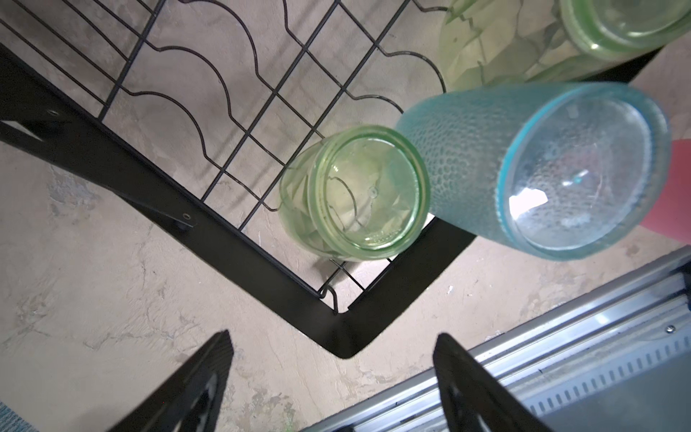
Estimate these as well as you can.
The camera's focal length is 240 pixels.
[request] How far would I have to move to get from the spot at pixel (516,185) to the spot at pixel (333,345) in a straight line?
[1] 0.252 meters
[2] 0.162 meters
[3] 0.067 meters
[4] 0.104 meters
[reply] [2] 0.162 meters
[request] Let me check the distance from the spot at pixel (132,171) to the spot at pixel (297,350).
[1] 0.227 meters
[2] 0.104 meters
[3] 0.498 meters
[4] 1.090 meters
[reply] [1] 0.227 meters
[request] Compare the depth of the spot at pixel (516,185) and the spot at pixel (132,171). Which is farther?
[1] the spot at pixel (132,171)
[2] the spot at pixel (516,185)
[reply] [1] the spot at pixel (132,171)
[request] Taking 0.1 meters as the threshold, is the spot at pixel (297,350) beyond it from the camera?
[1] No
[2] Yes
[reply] [2] Yes
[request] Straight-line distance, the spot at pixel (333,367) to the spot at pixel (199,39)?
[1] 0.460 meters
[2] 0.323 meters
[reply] [2] 0.323 meters
